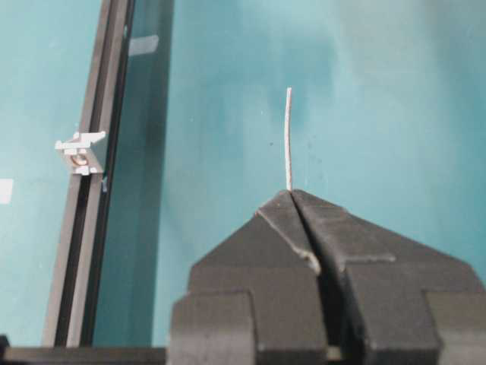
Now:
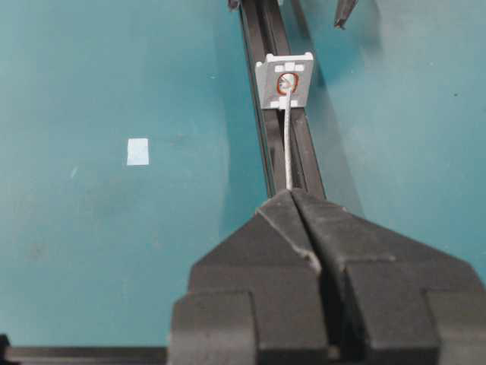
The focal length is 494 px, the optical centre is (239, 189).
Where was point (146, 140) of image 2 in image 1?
[11, 181]
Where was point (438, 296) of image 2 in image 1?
on the gripper
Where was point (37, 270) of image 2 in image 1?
out of view
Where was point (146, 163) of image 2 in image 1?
[8, 202]
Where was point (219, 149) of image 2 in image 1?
[65, 191]
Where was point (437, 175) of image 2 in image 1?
[227, 219]
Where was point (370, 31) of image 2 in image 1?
[222, 79]
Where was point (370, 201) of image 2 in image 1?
[166, 240]
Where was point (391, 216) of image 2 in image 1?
[178, 253]
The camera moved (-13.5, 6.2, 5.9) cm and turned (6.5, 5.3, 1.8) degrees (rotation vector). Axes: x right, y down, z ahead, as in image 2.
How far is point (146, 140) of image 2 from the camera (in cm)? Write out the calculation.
Match in image 1: (11, 181)
Lens distortion: small
Without the rotation = (11, 181) rotated by (-6.5, -5.3, -1.8) degrees = (-48, 247)
Shift in x = -48 - 146 = -194 px
Pixels from centre = -48 - 239 = -287 px
Depth = (focal length × move right - pixels from centre × move ahead) / shift = (494 × (-13.5) - (-287) × 5.9) / (-194) = (-6669 - (-1693.3)) / (-194) = -4975.7 / (-194) = 25.6 cm
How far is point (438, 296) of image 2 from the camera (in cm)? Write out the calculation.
Match in image 1: it moves with the camera, so can't triangulate
Depth ≈ 7.7 cm
